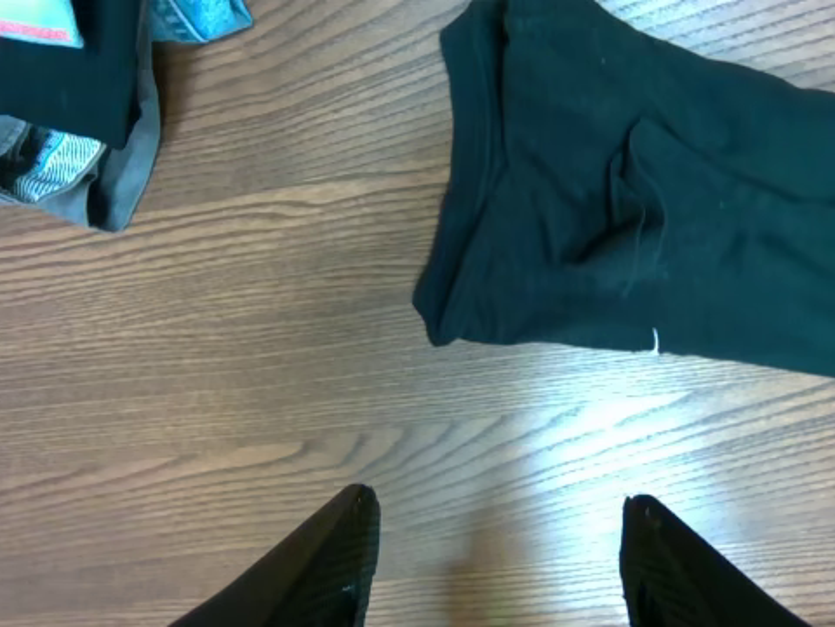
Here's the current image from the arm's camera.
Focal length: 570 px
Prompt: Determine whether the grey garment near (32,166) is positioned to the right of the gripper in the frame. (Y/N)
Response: N

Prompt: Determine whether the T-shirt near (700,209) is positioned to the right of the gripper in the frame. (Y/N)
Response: Y

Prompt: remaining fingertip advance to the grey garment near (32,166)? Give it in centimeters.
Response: ~20.5 cm

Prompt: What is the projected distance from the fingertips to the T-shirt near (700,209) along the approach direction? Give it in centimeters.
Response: ~23.7 cm

